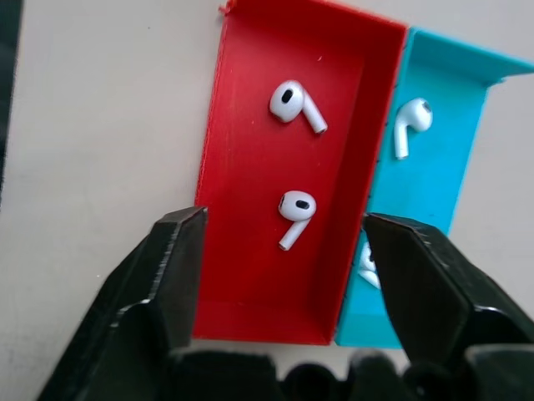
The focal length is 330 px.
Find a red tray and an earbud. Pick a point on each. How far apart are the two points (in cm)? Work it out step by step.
Red tray: pixel (264, 292), depth ≈ 17.7 cm
Earbud: pixel (289, 99), depth ≈ 14.9 cm
Gap across the image ≈ 9.5 cm
Depth gap = 17.7 − 14.9 = 2.8 cm
Total distance = √(gap across the image² + depth gap²) = √(9.5² + 2.8²) = 9.9 cm
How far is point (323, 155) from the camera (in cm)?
17.0
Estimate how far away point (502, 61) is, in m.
0.151
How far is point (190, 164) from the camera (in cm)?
16.1
